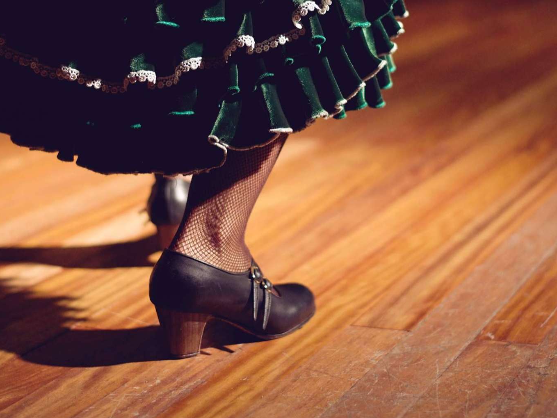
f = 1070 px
| the shoe strap at (256, 287) ↔ the wooden block heel at (183, 331) distance | 0.1 metres. |
| the wooden block heel at (183, 331) depth estimate | 1.4 metres. |
